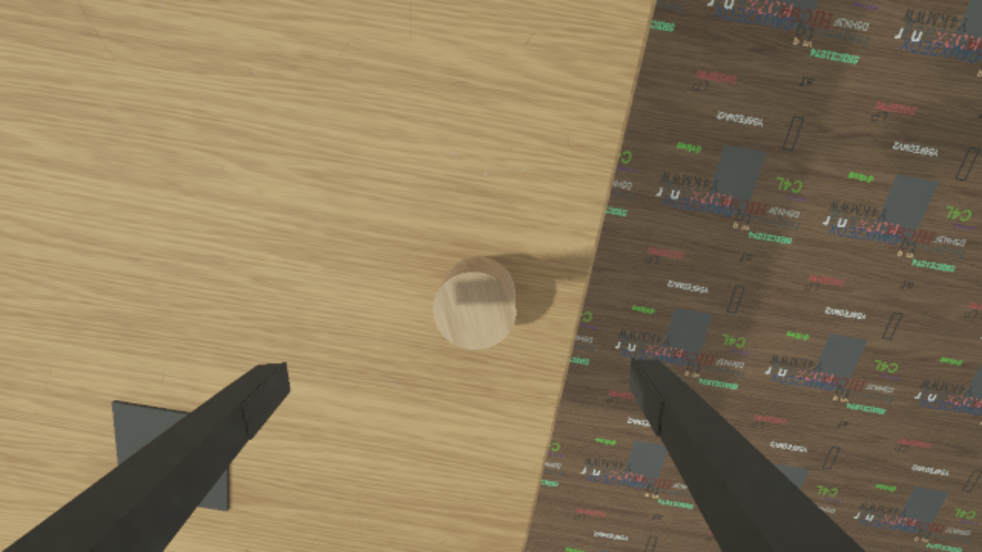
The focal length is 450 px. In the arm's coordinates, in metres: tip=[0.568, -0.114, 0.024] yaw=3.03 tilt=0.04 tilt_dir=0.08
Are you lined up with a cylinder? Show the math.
Cylinder: at (476, 304)
Going straight down, the gripper lands at: (474, 301)
Offset right in the image ~ 0.001 m
Offset up in the image ~ -0.002 m
Image right, in the arm's axes = (cos(yaw), sin(yaw)) = (cos(3.03), sin(3.03)) = (-0.994, 0.111)
Image up, in the arm's axes = (-sin(yaw), cos(yaw)) = (-0.111, -0.994)
Move = offset right * image right + offset up * image up = 0.001 * (-0.994, 0.111) + (-0.002) * (-0.111, -0.994) = (-0.001, 0.002) m
Target = tip + move = (0.568, -0.114) + (-0.001, 0.002) = (0.567, -0.112) m
Distance to move = sqrt((-0.001)**2 + 0.002**2) = 0.002 m
Lined up (within 0.02 m)? 0.002 < 0.02, so yes
